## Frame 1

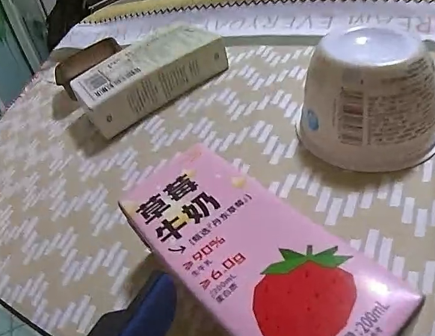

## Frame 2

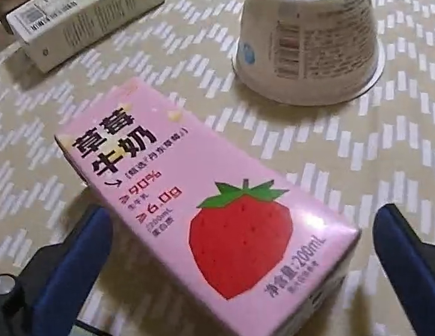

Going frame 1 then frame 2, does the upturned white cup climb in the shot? yes
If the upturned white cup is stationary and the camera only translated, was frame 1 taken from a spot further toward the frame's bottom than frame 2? no
